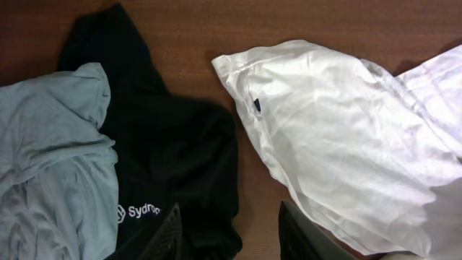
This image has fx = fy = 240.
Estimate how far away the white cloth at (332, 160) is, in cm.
30.6
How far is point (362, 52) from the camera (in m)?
0.314
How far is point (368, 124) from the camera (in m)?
0.311
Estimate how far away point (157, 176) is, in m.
0.261
